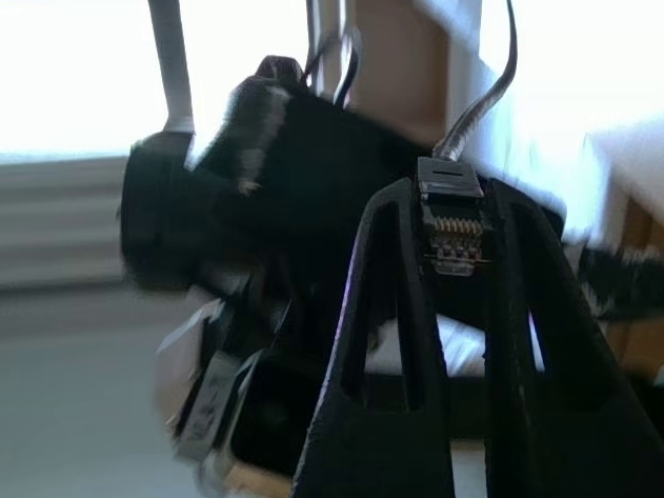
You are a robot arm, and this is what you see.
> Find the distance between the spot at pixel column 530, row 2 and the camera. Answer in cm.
It's roughly 91.3 cm from the lens.
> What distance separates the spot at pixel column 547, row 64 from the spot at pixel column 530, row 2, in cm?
I get 10.1 cm.
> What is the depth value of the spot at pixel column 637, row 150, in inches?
Looks like 26.0 in.
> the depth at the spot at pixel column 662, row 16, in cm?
Roughly 58.2 cm.
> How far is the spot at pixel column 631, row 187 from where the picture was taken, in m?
About 0.681 m from the camera.
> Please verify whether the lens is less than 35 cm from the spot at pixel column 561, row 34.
no
